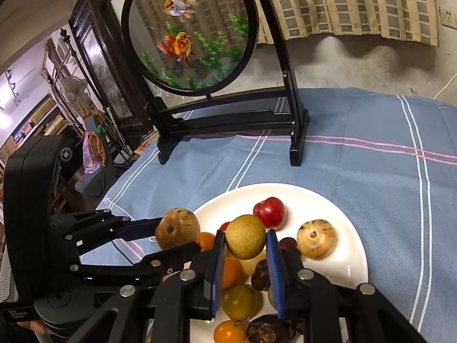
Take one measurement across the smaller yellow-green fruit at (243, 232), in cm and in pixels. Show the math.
Actual size ≈ 2.6 cm
Endpoints: (235, 218), (258, 255)
Size in the image = √((258 - 235)² + (255 - 218)²) = 44 px
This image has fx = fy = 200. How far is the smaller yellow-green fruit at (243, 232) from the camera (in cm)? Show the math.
Depth = focal length × actual size / size in the image = 200 × 2.6 / 44 = 11.8 cm
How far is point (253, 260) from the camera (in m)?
0.21
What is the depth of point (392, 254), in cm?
18.3
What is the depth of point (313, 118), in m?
0.40
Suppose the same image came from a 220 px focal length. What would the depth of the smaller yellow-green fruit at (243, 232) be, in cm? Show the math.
Depth = focal length × actual size / size in the image = 220 × 2.6 / 44 = 13.0 cm
